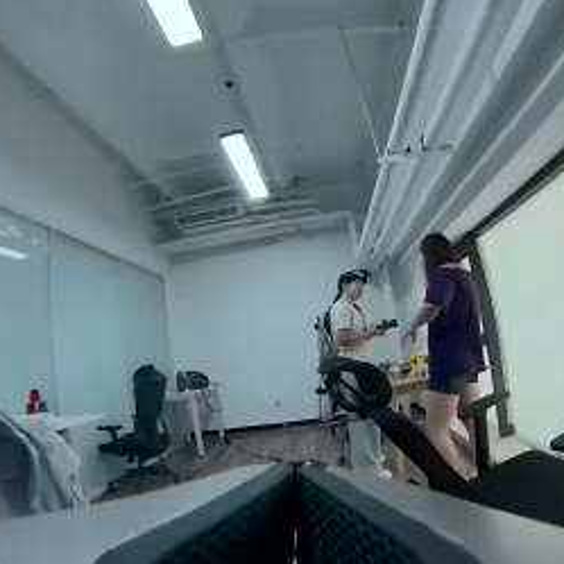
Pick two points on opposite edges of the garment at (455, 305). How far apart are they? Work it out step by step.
Physical span ≈ 62.0 cm
Edge pixels: (454, 265), (457, 374)
Span in the image = √((457 − 454)² + (374 − 265)²) = 109 px
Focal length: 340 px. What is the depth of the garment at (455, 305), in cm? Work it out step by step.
Distance = focal length × physical span / span in the image = 340 × 62.0 / 109 = 193.4 cm
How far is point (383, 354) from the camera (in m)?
4.359
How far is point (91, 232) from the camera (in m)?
3.223
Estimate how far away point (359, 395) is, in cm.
94.5
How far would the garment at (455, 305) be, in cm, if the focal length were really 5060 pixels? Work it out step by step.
Distance = focal length × physical span / span in the image = 5060 × 62.0 / 109 = 2878.2 cm
